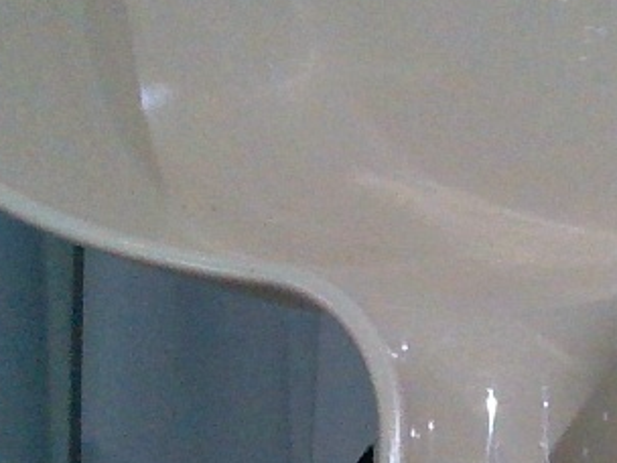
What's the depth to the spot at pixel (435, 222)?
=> 163 mm
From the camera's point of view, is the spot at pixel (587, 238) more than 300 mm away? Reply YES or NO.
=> NO
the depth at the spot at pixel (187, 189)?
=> 184 mm
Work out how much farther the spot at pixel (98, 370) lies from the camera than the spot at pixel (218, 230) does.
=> 457 mm
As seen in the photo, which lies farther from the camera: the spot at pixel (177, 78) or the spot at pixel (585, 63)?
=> The spot at pixel (177, 78)
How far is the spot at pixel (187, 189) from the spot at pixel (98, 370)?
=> 482 mm
